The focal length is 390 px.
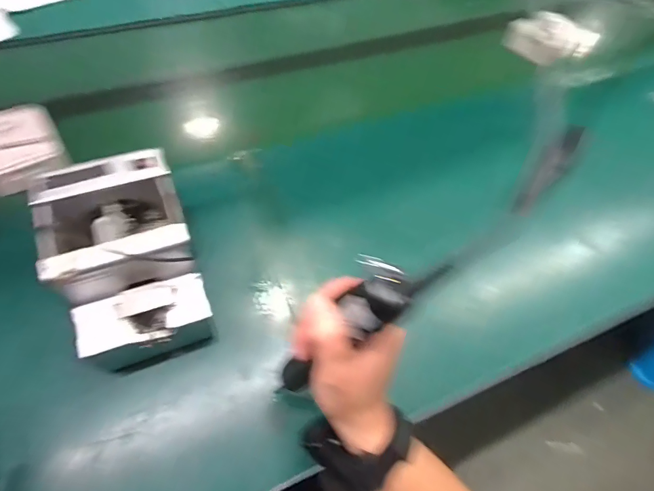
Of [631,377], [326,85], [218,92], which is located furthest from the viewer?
[631,377]

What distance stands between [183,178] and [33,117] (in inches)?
8.98

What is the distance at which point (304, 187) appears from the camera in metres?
0.887

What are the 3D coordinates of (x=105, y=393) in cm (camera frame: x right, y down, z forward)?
(-27.9, 18.6, 47.3)

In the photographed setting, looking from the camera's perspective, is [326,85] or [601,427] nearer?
[326,85]

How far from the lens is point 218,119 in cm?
75.9

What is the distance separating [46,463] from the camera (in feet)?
1.359

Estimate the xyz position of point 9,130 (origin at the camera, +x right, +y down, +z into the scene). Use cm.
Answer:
(-45.9, -16.7, 53.3)

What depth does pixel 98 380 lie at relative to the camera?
467 mm

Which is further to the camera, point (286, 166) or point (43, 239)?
point (286, 166)

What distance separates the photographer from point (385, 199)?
914 millimetres

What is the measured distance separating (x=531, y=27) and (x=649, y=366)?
43.50 inches

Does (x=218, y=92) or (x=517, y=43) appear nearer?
(x=218, y=92)

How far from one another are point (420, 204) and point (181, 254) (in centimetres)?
64.3

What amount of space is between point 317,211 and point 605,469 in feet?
3.173

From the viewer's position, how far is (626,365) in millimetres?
1340

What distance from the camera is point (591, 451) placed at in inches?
43.38

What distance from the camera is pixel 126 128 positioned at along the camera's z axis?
64.8 cm

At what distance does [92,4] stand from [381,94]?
0.686 metres

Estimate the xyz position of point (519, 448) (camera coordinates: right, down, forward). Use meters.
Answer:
(0.582, 0.615, 1.240)

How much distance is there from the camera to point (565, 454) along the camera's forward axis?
1.134 metres

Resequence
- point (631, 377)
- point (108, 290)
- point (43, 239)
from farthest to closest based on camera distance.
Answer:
point (631, 377)
point (108, 290)
point (43, 239)

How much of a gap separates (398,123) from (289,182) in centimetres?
27.5
